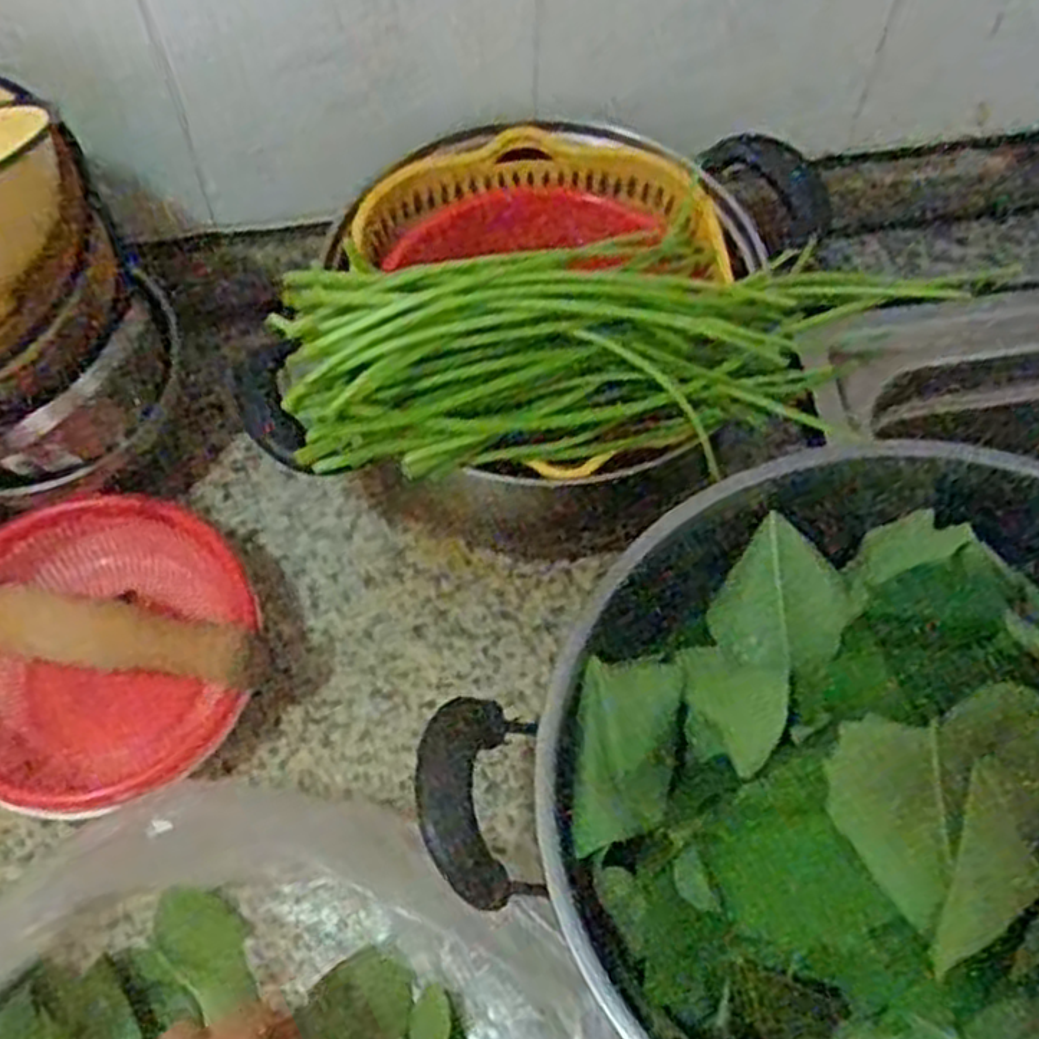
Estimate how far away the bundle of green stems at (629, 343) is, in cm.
48.4
